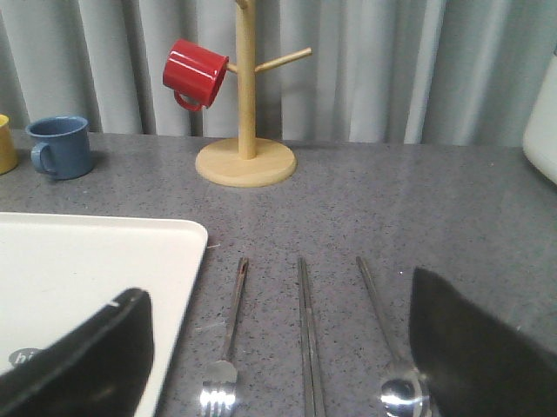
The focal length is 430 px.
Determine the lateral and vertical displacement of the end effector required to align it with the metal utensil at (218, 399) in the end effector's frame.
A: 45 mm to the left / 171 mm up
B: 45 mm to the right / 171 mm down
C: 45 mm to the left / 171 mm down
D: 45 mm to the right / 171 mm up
C: 45 mm to the left / 171 mm down
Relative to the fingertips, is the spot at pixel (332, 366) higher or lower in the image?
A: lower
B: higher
A: lower
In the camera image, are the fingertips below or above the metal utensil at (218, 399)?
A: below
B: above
B: above
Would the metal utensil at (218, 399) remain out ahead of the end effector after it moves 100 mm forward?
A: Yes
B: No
A: Yes
